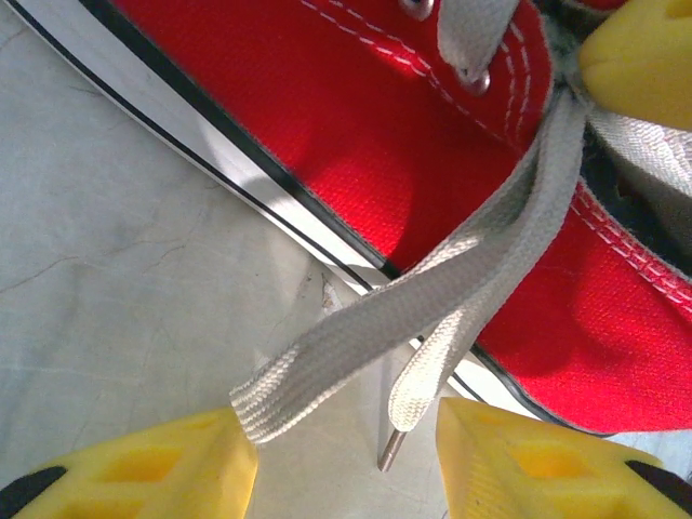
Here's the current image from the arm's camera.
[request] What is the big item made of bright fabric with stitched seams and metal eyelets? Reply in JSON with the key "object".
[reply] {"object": "sneaker"}
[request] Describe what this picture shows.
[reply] A red canvas sneaker with pale laces and a white sole with dark stripes rests on a grey, cracked surface, with yellow gripper fingers at the edges of the view.
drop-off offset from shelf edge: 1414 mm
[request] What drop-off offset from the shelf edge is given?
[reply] The drop-off offset from the shelf edge is 1414 mm.
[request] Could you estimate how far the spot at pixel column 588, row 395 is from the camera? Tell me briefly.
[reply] That's 92 mm.
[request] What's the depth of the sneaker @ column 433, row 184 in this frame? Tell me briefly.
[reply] 75 mm, roughly.
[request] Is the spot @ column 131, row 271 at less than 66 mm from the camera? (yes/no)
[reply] no
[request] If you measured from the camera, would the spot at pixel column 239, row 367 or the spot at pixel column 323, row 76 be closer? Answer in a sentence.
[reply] The closer one is the spot at pixel column 323, row 76.
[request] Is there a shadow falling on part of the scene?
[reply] Yes, shadows fall across parts of the scene.
